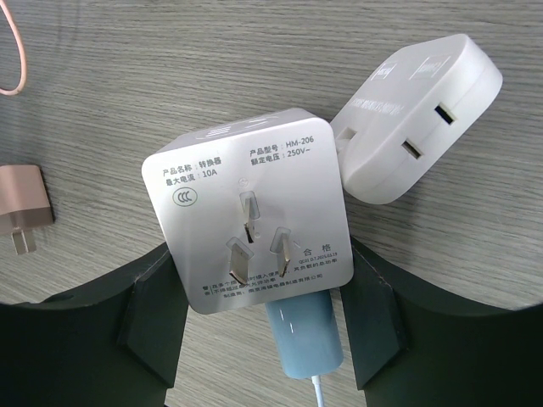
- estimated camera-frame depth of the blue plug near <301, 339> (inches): 5.0
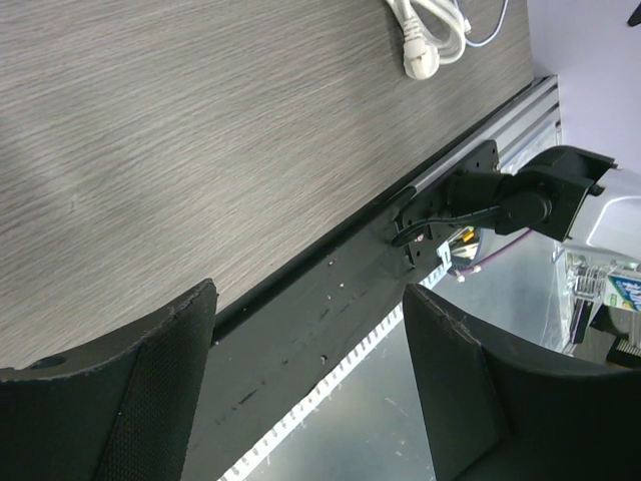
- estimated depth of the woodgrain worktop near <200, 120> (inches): 10.6
